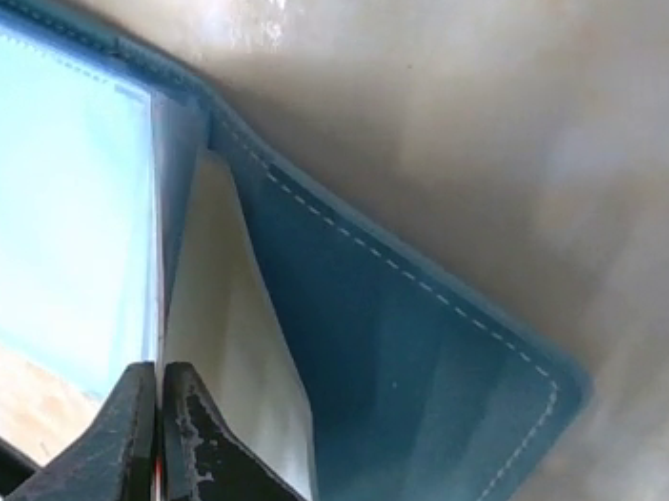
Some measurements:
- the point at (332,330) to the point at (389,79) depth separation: 2.4cm
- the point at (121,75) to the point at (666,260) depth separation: 2.3cm
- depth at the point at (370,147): 13.8cm
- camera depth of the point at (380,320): 15.0cm
